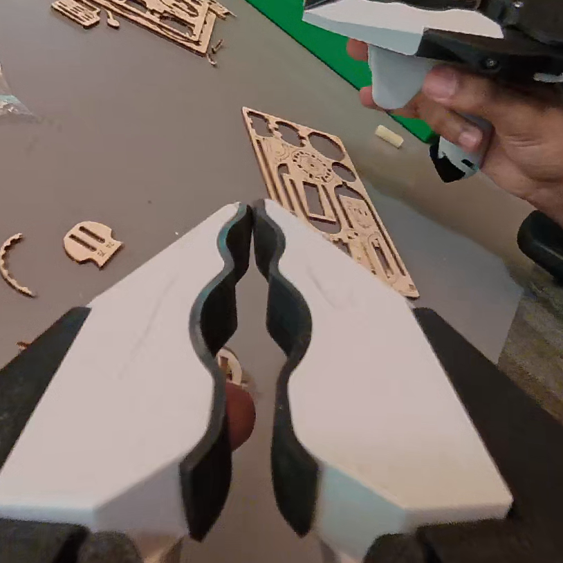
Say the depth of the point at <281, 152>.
Somewhere near 0.386 m.
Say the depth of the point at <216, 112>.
Somewhere near 0.386 m.
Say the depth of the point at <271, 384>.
Somewhere near 0.252 m.
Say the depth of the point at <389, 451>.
Somewhere near 0.073 m.
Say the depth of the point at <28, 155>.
Somewhere near 0.269 m.
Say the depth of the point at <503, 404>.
Somewhere near 0.080 m.
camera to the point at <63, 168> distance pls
Approximately 0.276 m.
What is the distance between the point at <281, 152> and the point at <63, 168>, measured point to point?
Estimated: 0.159 m.
